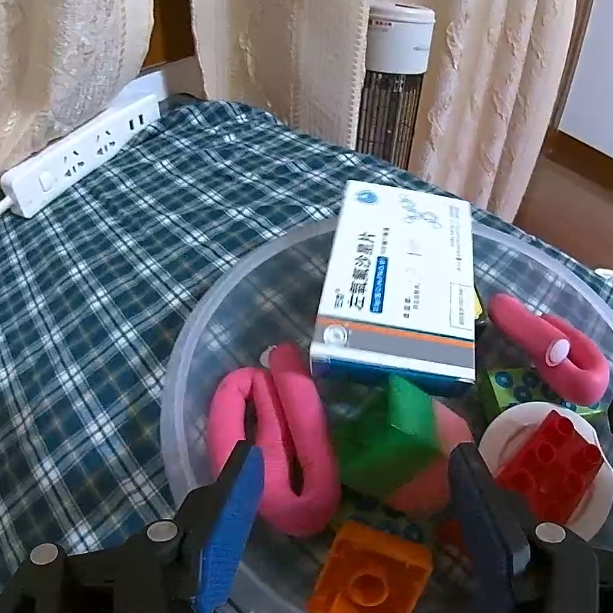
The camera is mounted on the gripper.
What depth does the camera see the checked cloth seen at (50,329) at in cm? 20.6 cm
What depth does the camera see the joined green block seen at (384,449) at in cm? 13.1 cm
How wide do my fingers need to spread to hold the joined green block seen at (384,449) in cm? 2.8 cm
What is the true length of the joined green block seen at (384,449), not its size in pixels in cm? 4.2 cm
